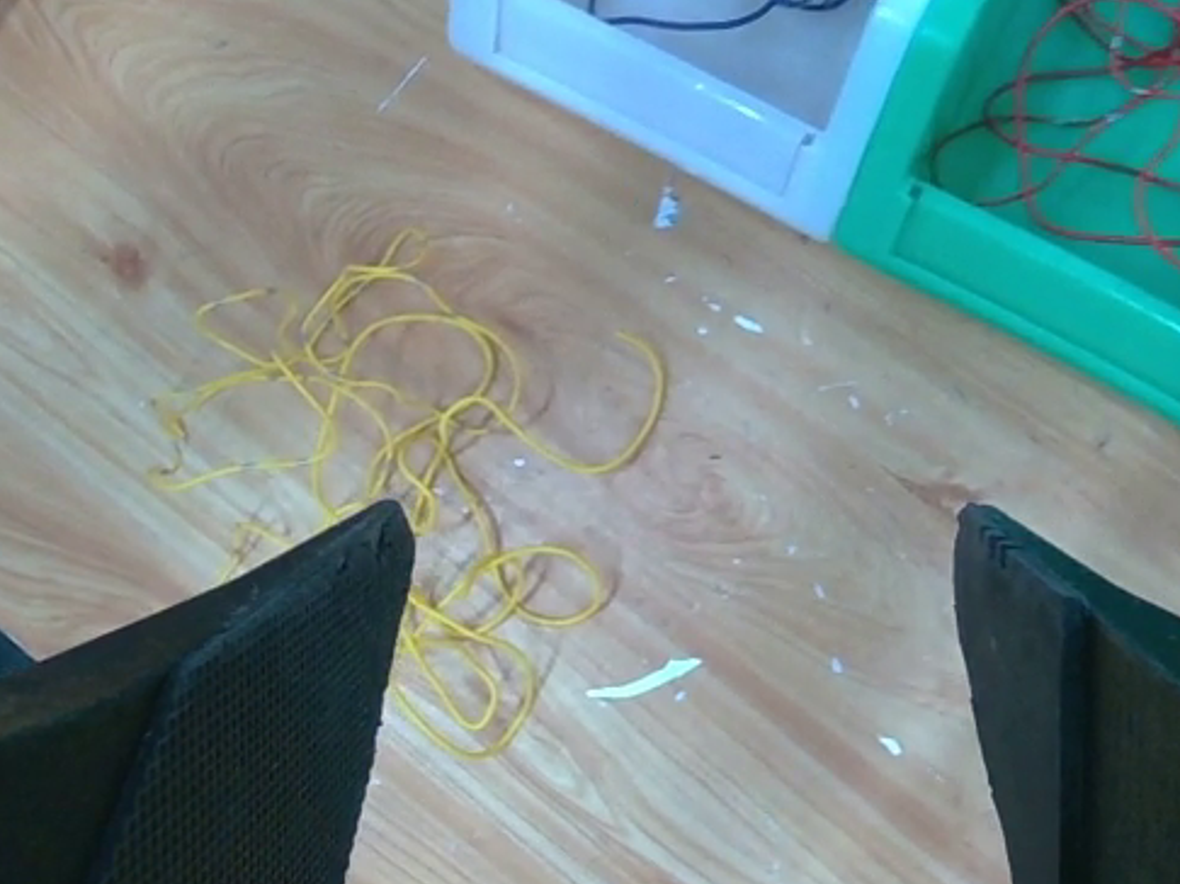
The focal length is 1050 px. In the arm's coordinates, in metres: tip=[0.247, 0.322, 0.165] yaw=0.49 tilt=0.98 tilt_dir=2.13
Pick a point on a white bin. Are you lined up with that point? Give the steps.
White bin: pixel (746, 103)
Where the gripper would land, going straight down: (764, 522)
Gap right in the image ≈ 0.000 m
Gap up in the image ≈ 0.106 m
Image right, in the arm's axes = (cos(yaw), sin(yaw)) = (cos(0.49), sin(0.49)) = (0.882, 0.471)
Image up, in the arm's axes = (-sin(yaw), cos(yaw)) = (-0.471, 0.882)
Move = gap right · image right + gap up · image up = 0.000 · (0.882, 0.471) + 0.106 · (-0.471, 0.882) = (-0.050, 0.093) m
New position = tip + move = (0.247, 0.322) + (-0.050, 0.093) = (0.197, 0.415) m
Distance to move = √((-0.050)² + 0.093²) = 0.106 m
Lined up (within 0.02 m)? 0.106 ≥ 0.02, so no
